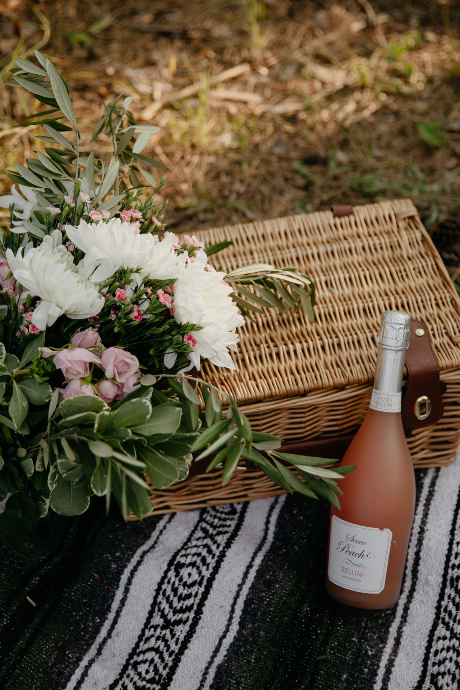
Compare the white chrysanthemum near 208,313 with the white bottle label near 358,556: which one is closer to the camera?
A: the white bottle label B: the white chrysanthemum

B

Next: overall length of the white chrysanthemum near 208,313.
A: 7.5in B: 4.0in

B

Would you say the leather buckle strap near 422,381 is wider than 0.8in?
A: No B: Yes

B

Which of these is bigger in the real scene: the peach bellini bottle near 376,489 or the green leaf near 61,92?
A: the peach bellini bottle B: the green leaf

A

What would you say the width of the white bottle label near 358,556 is?
A: 2.7in B: 4.9in C: 8.8in D: 15.8in

A

Does the peach bellini bottle near 376,489 fit in 1.9in of space side to side?
A: Yes B: No

B

